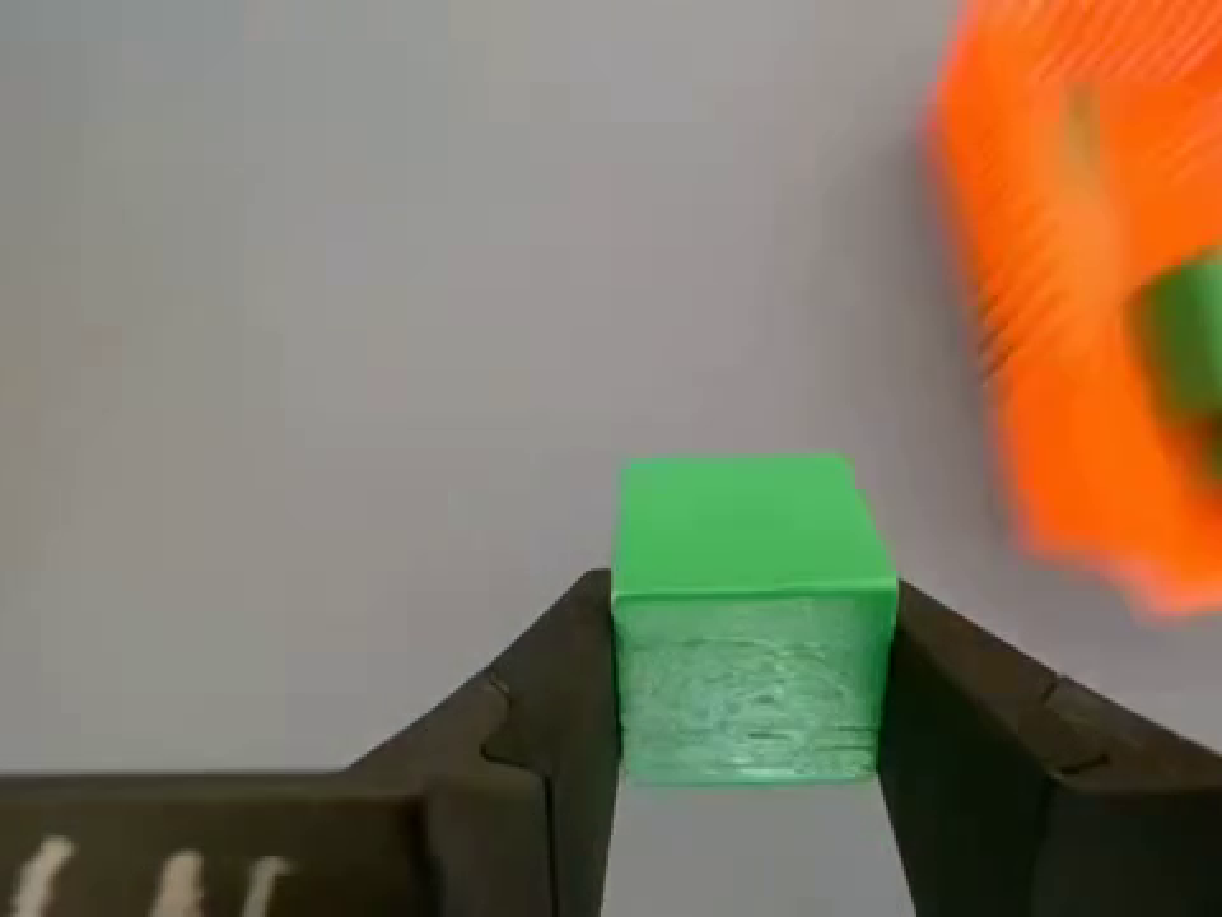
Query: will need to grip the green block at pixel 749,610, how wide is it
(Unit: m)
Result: roughly 0.03 m
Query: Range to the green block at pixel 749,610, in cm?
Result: roughly 8 cm
